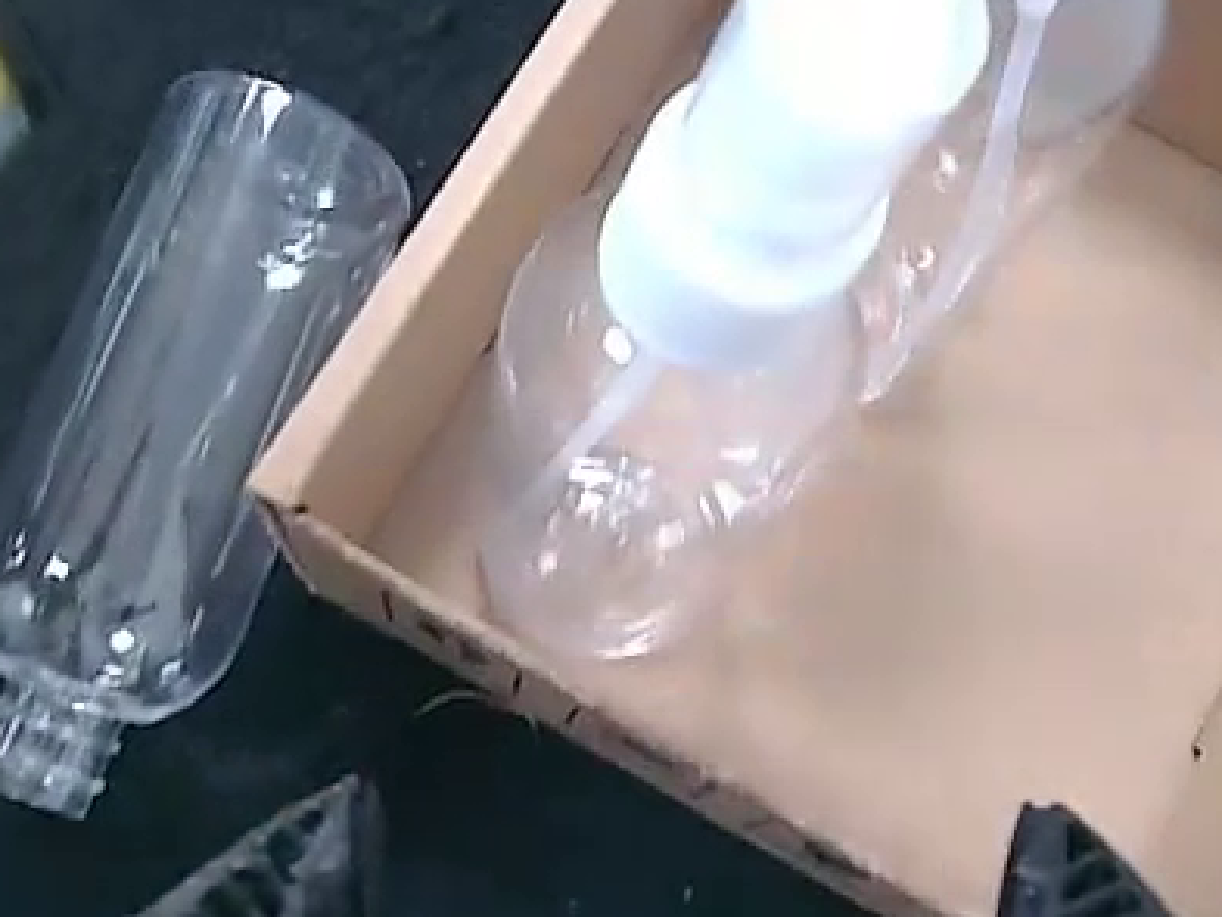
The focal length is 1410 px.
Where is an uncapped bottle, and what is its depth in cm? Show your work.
Pixel: (169, 430)
Edges: (23, 804), (305, 93)
Apparent size = √((305 - 23)² + (804 - 93)²) = 765 px
Actual size ≈ 11.5 cm
Depth = focal length · actual size / apparent size = 1410 · 11.5 / 765 = 21.2 cm
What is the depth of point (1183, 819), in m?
0.232
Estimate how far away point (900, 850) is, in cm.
23.4
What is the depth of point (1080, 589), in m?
0.242
